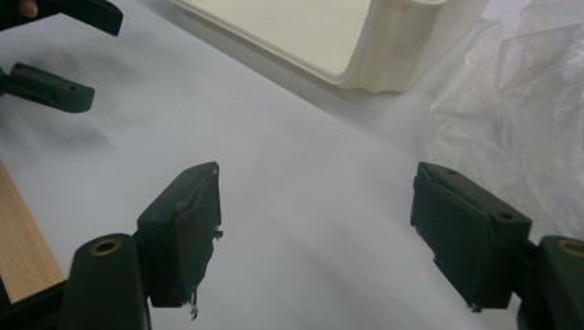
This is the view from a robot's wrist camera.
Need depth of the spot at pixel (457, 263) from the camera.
approximately 76 millimeters
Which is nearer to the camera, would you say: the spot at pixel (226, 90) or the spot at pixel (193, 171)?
the spot at pixel (193, 171)
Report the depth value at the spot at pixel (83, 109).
approximately 188 millimeters
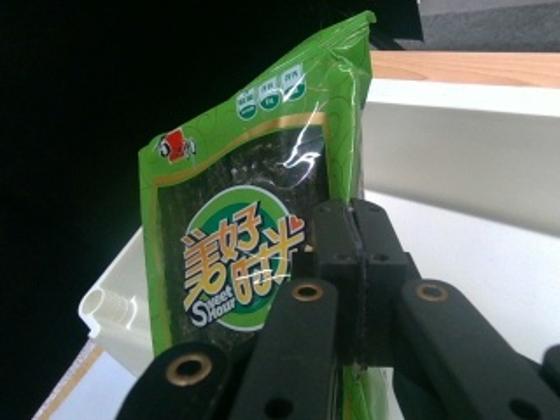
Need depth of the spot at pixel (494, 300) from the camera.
approximately 195 millimeters
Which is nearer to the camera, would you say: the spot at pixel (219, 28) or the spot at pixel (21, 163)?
the spot at pixel (21, 163)
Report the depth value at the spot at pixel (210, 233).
approximately 155 millimeters
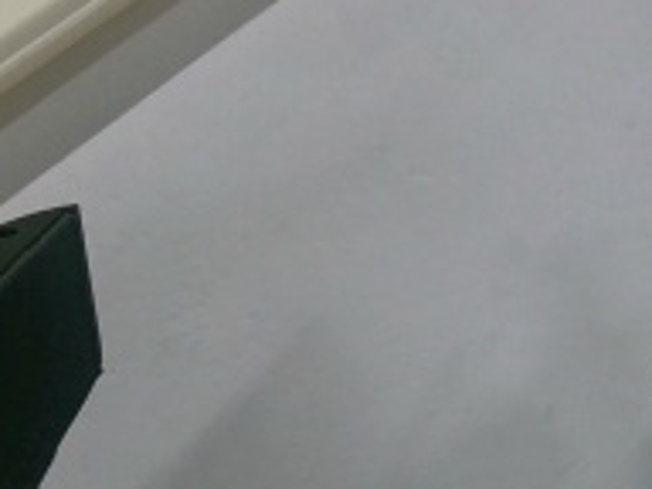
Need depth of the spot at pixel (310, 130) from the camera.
approximately 160 millimeters
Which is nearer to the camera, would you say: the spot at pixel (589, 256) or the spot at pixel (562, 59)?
the spot at pixel (589, 256)
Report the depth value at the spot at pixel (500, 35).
approximately 170 millimeters
